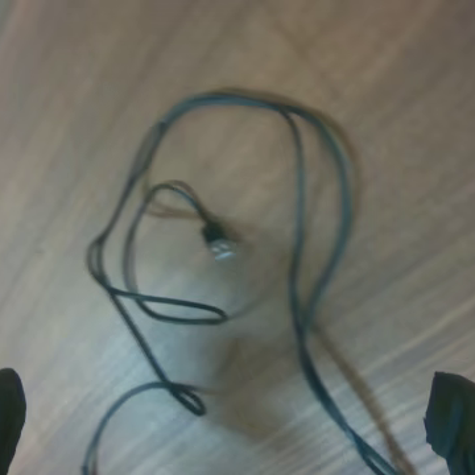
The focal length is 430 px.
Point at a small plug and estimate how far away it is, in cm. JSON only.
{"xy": [219, 244], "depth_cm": 30.0}
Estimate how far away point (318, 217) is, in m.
0.257
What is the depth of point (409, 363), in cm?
22.7
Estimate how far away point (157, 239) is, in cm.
33.6
